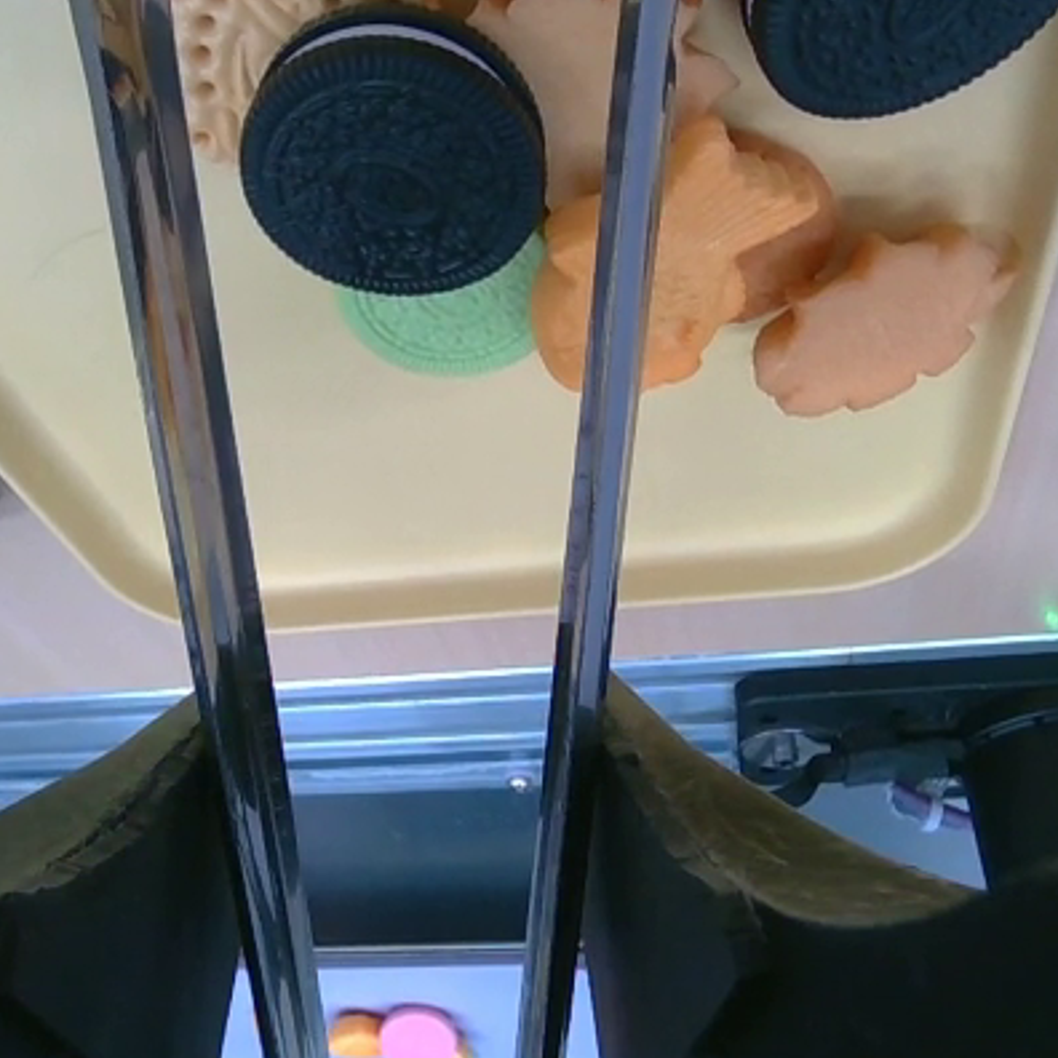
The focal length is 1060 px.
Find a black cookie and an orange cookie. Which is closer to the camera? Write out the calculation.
Black cookie: at (883, 1), depth ≈ 13.7 cm
Orange cookie: at (853, 343), depth ≈ 18.9 cm
Depths: 13.7 < 18.9
Closer: black cookie
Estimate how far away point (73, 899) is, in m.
0.073
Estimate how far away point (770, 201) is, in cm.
15.8
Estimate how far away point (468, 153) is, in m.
0.152
